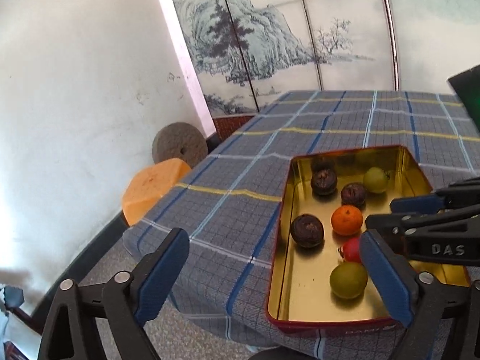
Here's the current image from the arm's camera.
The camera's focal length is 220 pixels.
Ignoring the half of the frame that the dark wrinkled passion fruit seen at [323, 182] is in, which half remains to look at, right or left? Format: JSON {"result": "left"}
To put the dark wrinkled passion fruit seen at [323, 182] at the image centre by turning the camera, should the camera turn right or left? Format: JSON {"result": "right"}
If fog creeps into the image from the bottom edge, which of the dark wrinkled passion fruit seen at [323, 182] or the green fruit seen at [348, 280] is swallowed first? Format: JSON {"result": "the green fruit"}
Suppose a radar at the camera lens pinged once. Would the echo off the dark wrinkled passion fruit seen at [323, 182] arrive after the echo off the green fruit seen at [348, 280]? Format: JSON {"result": "yes"}
